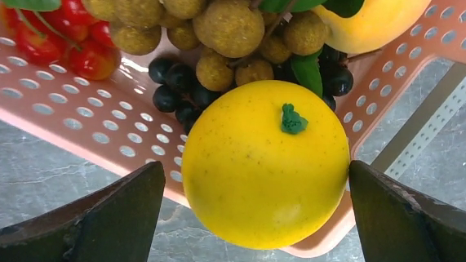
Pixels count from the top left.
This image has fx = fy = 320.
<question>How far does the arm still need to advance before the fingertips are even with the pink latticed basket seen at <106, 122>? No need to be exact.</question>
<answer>3 cm</answer>
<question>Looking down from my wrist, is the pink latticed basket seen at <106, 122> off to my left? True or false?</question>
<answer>true</answer>
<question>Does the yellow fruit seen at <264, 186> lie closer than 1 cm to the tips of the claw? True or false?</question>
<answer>false</answer>
